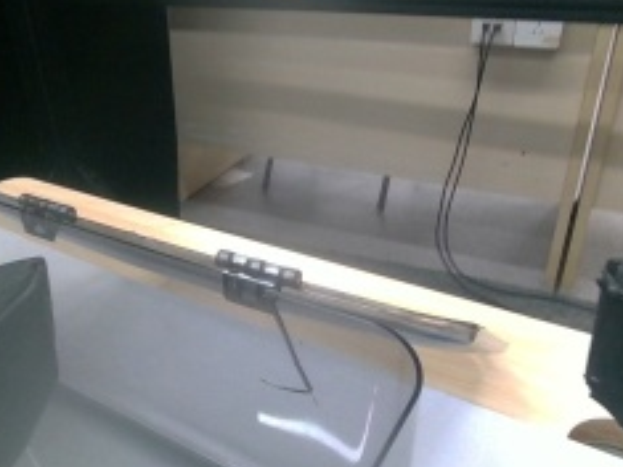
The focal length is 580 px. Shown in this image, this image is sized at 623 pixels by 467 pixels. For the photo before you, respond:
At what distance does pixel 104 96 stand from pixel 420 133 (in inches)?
29.46

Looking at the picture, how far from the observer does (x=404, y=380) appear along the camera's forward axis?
0.158 metres

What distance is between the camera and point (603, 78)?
3.893 feet

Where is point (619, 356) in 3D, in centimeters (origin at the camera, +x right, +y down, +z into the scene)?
(4.3, 1.7, 8.3)

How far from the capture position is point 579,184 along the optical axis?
4.285 feet

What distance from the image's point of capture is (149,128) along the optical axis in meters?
1.304

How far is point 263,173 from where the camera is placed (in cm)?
215.0

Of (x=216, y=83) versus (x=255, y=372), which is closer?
(x=255, y=372)

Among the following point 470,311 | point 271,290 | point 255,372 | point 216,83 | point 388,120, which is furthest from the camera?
point 216,83

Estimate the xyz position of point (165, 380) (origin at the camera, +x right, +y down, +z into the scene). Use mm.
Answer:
(-61, 62, 237)

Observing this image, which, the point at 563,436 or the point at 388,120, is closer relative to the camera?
the point at 563,436

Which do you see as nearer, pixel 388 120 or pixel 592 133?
pixel 592 133

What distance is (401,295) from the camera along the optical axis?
373 millimetres

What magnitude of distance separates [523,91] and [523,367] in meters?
1.067

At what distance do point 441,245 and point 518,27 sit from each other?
644mm

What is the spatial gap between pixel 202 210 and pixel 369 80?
2.573 ft

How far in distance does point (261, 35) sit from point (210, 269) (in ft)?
4.568

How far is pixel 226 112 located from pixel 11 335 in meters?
1.620

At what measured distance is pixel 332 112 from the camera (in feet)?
4.865

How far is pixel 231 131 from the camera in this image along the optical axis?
65.54 inches

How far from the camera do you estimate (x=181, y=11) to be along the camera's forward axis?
1.554m

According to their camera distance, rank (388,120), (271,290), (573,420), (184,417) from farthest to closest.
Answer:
(388,120) → (573,420) → (184,417) → (271,290)

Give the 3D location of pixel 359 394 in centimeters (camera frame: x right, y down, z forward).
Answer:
(1.4, 5.0, 18.0)
